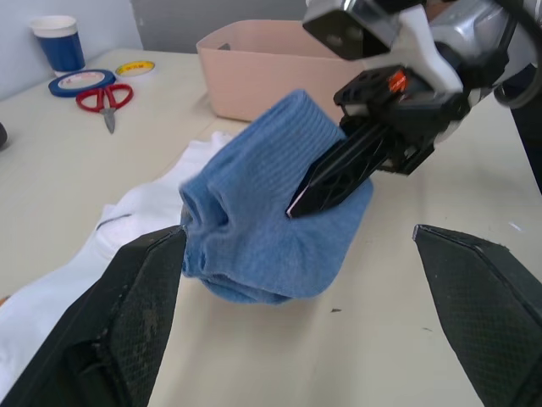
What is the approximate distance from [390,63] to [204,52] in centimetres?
29.7

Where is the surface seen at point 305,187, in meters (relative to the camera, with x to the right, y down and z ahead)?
(0.018, -0.007, 0.170)

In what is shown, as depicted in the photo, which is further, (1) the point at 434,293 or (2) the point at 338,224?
(2) the point at 338,224

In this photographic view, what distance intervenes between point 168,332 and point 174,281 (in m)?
0.013

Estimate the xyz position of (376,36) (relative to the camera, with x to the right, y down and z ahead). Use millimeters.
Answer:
(52, -80, 161)

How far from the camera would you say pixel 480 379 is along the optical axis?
71mm

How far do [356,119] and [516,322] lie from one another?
0.153 metres

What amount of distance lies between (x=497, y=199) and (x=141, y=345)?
34.8 centimetres

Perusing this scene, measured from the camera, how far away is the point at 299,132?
169 millimetres

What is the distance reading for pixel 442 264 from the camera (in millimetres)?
88

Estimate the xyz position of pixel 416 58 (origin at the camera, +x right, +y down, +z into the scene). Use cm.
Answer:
(7.9, -7.7, 17.8)

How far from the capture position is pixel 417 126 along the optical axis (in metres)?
0.184

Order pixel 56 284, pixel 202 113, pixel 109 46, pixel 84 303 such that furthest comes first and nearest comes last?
pixel 109 46 > pixel 202 113 > pixel 56 284 > pixel 84 303

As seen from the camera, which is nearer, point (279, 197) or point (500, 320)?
point (500, 320)

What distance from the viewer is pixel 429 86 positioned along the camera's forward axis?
189mm

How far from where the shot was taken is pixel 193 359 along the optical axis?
217 millimetres

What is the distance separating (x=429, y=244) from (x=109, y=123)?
0.488m

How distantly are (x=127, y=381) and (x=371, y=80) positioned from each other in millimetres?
184

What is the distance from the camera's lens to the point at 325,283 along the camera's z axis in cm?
18.8

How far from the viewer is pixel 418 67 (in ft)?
0.599

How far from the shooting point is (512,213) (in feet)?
0.986

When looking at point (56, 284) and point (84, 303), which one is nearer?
point (84, 303)

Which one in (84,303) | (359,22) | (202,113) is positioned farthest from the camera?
(202,113)
